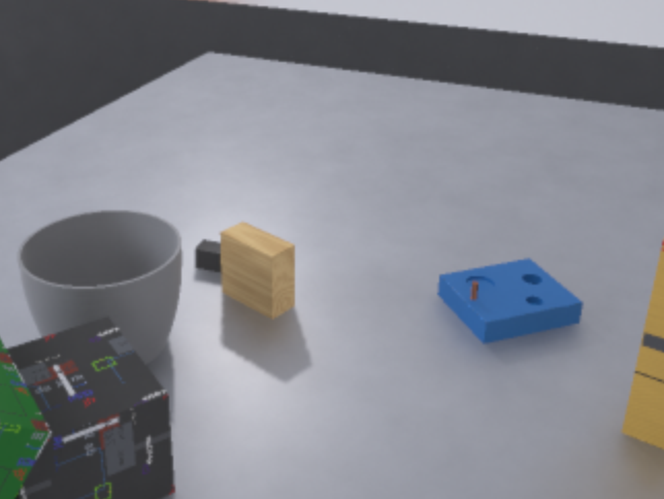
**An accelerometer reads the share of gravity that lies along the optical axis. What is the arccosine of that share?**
61°.

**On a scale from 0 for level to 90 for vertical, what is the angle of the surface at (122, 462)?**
90°.

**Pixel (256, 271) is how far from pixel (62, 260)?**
15.7 centimeters.

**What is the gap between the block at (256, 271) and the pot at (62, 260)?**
5.1 centimeters.

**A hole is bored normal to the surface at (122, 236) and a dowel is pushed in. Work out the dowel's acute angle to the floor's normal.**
86°.

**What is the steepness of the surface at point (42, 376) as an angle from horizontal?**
0°.

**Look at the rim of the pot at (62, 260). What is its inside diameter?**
11.6 centimeters.

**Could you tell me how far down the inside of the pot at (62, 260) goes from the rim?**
8.4 centimeters.

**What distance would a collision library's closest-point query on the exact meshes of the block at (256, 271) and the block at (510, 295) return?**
12.6 centimeters.

